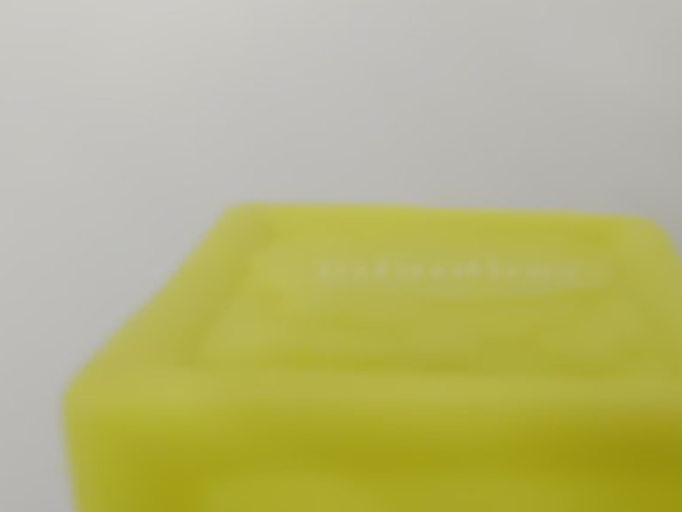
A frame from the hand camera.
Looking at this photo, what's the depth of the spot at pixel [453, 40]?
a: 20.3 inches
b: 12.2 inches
b: 12.2 inches
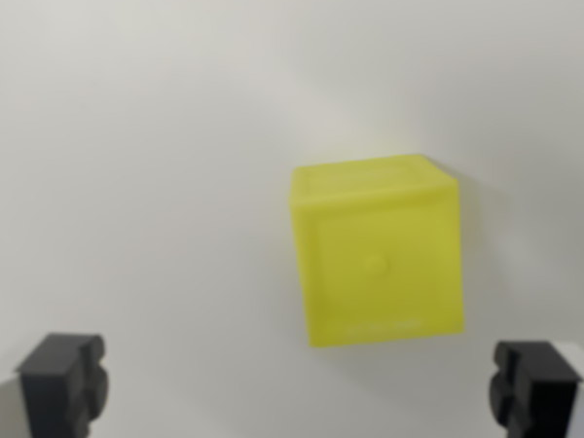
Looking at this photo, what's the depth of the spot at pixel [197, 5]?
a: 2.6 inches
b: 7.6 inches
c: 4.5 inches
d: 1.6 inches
b: 7.6 inches
